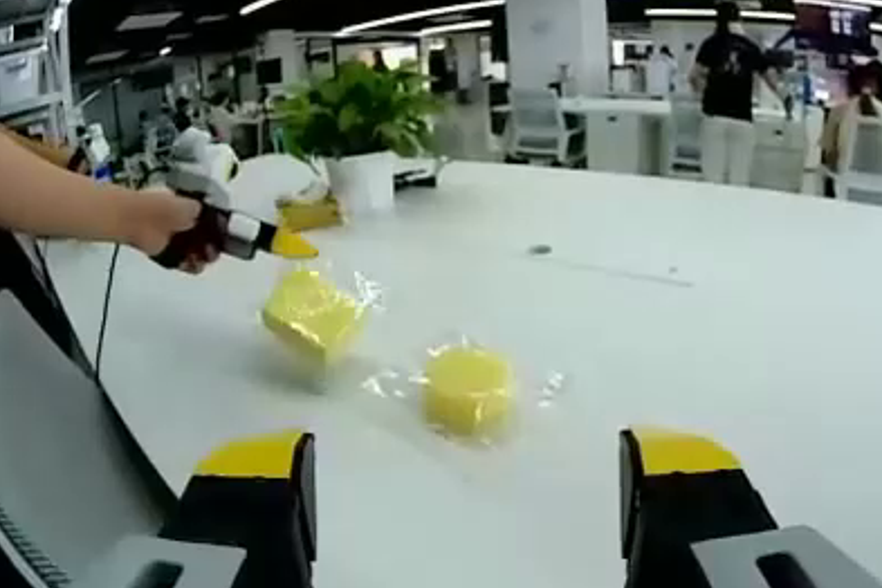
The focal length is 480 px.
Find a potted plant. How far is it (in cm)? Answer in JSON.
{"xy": [360, 117], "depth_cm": 90.1}
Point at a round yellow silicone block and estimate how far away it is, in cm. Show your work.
Pixel: (470, 393)
Endpoints: (425, 391), (515, 391)
Span in the image = 515 − 425 = 90 px
Physical span ≈ 7.3 cm
Distance from the camera = focal length × physical span / span in the image = 480 × 7.3 / 90 = 38.9 cm
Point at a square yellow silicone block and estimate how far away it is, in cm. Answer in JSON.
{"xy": [310, 315], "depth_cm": 44.0}
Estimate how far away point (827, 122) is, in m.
2.166
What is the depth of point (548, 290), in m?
0.606
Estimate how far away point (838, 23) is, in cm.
226.7
